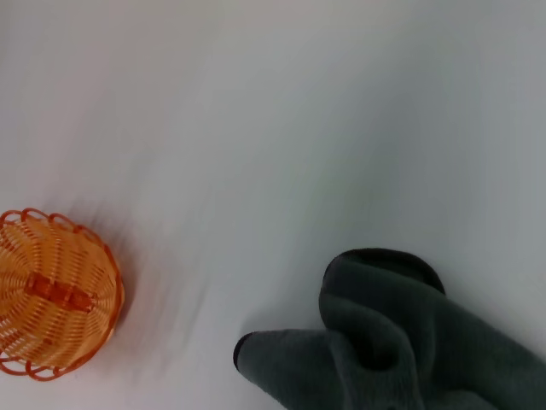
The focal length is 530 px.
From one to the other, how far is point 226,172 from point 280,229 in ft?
0.201

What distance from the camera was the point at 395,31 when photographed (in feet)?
1.303

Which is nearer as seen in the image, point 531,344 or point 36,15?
point 531,344

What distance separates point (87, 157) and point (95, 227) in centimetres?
5.8

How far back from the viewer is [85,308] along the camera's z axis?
1.314 ft

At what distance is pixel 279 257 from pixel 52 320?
0.177 metres

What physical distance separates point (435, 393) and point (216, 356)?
6.13 inches

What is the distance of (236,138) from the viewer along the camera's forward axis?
0.408m

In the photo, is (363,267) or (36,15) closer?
(363,267)

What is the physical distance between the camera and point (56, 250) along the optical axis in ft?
1.356

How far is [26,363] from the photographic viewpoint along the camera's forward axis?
37.7 cm

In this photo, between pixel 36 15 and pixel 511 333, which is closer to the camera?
pixel 511 333

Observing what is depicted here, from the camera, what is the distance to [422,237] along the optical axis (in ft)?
1.205

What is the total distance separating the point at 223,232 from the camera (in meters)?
0.397

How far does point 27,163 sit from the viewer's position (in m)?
0.442

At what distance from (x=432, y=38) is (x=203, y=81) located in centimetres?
17.5

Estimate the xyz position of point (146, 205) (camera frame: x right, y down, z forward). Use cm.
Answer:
(-8.8, 0.4, 41.4)

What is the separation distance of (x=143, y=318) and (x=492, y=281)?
0.248 meters

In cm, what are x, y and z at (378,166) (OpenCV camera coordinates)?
(8.6, -2.4, 38.3)

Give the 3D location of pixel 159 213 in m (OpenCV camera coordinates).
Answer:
(-0.077, 0.010, 0.411)

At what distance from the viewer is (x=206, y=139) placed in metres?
0.413
